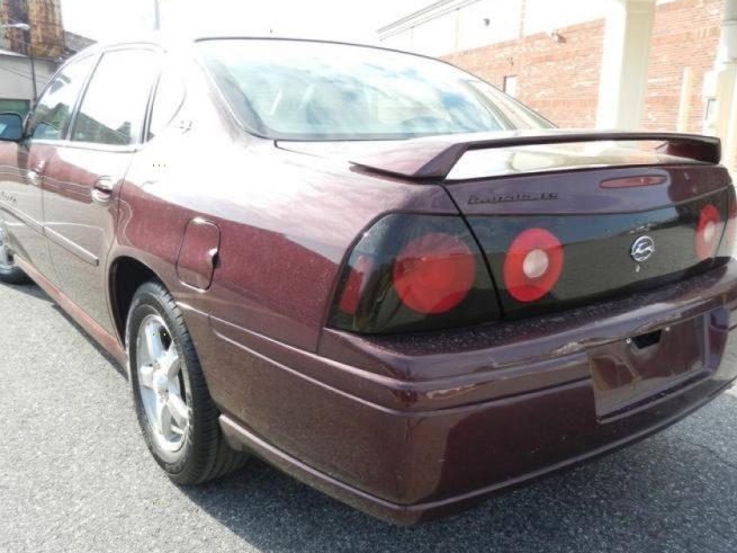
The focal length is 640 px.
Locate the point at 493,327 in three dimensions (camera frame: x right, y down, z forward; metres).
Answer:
(0.30, 0.12, 1.52)

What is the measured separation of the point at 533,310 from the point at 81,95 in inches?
101

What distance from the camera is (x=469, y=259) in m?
1.47

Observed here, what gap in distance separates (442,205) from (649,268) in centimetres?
76

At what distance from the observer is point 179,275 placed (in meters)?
1.92

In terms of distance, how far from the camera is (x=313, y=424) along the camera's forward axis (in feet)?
5.00

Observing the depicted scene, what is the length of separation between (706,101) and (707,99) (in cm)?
4

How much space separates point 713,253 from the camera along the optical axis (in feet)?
6.84

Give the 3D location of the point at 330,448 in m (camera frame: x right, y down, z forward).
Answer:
(-0.09, 0.40, 1.51)

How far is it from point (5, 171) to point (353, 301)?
10.8ft

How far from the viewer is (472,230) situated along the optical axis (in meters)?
1.47

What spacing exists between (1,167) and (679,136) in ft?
12.3

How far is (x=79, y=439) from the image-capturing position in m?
2.54

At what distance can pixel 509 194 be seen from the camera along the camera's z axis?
4.95 ft

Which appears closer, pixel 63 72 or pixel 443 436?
pixel 443 436

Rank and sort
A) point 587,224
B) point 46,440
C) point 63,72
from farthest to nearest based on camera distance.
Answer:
point 63,72 > point 46,440 > point 587,224

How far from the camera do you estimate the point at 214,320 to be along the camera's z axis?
1.78 m

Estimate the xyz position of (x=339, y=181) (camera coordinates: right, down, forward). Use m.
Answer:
(-0.07, -0.23, 1.57)

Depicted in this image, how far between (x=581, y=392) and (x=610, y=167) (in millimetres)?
615

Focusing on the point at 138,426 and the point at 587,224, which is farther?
the point at 138,426

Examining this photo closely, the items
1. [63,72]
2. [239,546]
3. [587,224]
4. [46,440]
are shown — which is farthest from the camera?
[63,72]

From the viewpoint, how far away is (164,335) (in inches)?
87.7
